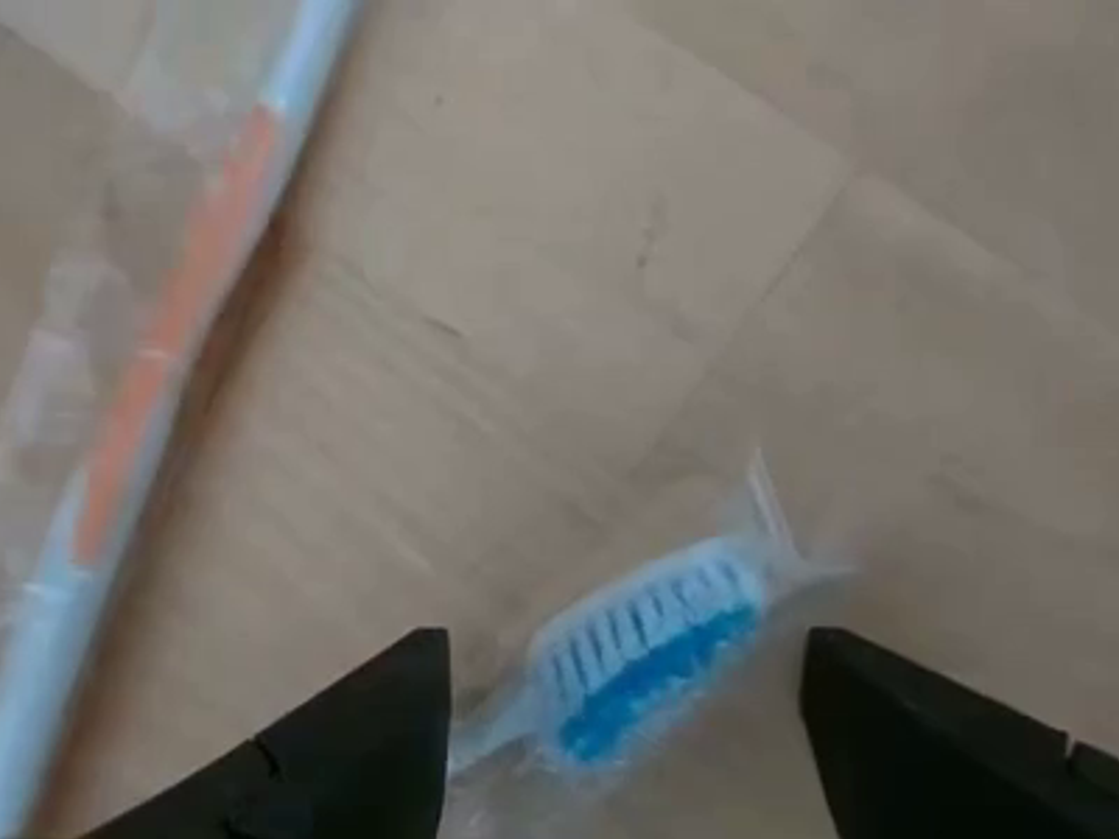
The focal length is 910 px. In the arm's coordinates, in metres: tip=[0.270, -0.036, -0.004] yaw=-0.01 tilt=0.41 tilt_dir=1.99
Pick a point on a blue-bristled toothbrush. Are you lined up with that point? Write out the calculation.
Blue-bristled toothbrush: pixel (628, 653)
Spot straight below the gripper: (629, 661)
Offset right in the picture ≈ -0.001 m
Offset up in the picture ≈ 0.001 m
Picture right, in the arm's axes = (cos(yaw), sin(yaw)) = (cos(-0.01), sin(-0.01)) = (1.000, -0.010)
Picture up, in the arm's axes = (-sin(yaw), cos(yaw)) = (0.010, 1.000)
Move = offset right × picture right + offset up × picture up = -0.001 × (1.000, -0.010) + 0.001 × (0.010, 1.000) = (-0.001, 0.001) m
New position = tip + move = (0.270, -0.036) + (-0.001, 0.001) = (0.269, -0.035) m
Distance to move = √((-0.001)² + 0.001²) = 0.001 m
Lined up (within 0.02 m)? 0.001 < 0.02, so yes
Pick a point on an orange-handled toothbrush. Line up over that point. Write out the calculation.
Orange-handled toothbrush: pixel (160, 334)
Spot straight below the gripper: (629, 661)
Offset right in the picture ≈ -0.063 m
Offset up in the picture ≈ 0.042 m
Picture right, in the arm's axes = (cos(yaw), sin(yaw)) = (cos(-0.01), sin(-0.01)) = (1.000, -0.010)
Picture up, in the arm's axes = (-sin(yaw), cos(yaw)) = (0.010, 1.000)
Move = offset right × picture right + offset up × picture up = -0.063 × (1.000, -0.010) + 0.042 × (0.010, 1.000) = (-0.063, 0.043) m
New position = tip + move = (0.270, -0.036) + (-0.063, 0.043) = (0.207, 0.007) m
Distance to move = √((-0.063)² + 0.043²) = 0.076 m
Already lined up (within 0.02 m)? 0.076 ≥ 0.02, so no
